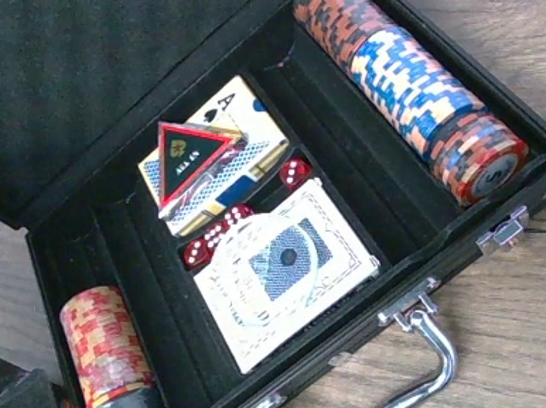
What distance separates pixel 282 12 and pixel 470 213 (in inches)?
7.26

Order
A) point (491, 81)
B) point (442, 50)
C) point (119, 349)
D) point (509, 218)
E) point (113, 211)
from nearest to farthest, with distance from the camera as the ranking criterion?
point (509, 218) < point (491, 81) < point (442, 50) < point (119, 349) < point (113, 211)

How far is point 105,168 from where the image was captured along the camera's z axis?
38.6cm

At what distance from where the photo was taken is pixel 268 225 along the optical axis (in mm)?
304

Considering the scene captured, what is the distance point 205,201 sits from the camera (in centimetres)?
33.6

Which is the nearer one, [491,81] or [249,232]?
[491,81]

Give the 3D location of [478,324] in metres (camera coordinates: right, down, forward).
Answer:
(0.100, 0.058, 0.262)

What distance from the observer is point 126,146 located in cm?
37.7

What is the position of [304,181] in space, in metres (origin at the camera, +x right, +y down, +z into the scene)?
(0.018, -0.013, 0.313)

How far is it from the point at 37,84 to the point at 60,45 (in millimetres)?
29

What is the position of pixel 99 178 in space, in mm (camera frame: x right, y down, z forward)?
(-120, -18, 390)

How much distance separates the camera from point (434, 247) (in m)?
0.25

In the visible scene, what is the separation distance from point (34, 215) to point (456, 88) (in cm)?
29.6

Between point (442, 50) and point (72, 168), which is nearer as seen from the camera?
point (442, 50)

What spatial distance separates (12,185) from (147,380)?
0.576ft

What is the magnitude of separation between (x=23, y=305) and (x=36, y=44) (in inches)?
7.85

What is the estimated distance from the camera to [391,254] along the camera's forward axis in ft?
0.94

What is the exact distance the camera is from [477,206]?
24.2 cm

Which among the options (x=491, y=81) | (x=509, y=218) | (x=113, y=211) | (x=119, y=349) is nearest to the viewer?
(x=509, y=218)

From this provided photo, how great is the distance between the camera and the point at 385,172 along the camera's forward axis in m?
0.31

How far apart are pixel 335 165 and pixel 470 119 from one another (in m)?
0.09

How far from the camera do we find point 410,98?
27.1 centimetres

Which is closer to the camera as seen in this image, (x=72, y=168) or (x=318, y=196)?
(x=318, y=196)
